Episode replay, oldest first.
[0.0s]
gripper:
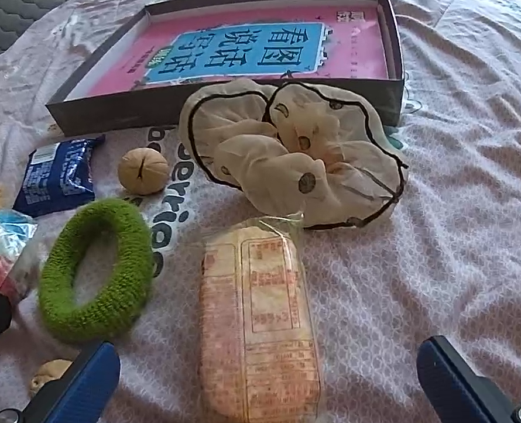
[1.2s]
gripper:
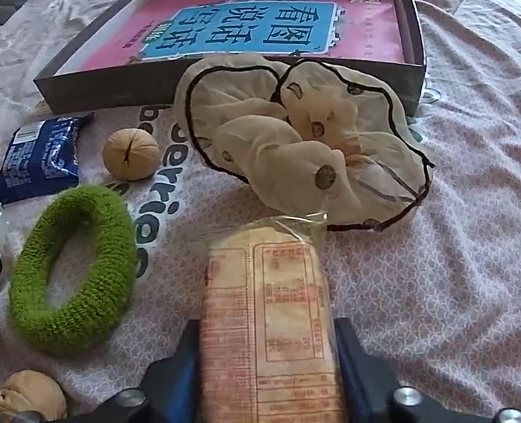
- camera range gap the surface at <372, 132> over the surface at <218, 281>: 4.0 cm
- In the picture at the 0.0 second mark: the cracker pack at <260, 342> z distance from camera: 11.1 cm
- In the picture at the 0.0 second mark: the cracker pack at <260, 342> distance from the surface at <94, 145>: 23.4 cm
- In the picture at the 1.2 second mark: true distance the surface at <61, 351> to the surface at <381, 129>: 16.3 cm
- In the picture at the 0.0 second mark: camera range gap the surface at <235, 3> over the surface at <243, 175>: 24.0 cm
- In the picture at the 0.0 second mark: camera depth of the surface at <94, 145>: 27.3 cm
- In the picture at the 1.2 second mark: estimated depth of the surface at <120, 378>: 11.9 cm
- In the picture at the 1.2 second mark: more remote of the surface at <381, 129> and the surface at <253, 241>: the surface at <381, 129>
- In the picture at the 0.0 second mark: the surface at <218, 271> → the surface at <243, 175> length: 4.8 cm
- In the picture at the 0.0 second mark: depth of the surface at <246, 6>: 39.9 cm
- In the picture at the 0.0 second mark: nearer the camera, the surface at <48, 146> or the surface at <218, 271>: the surface at <218, 271>
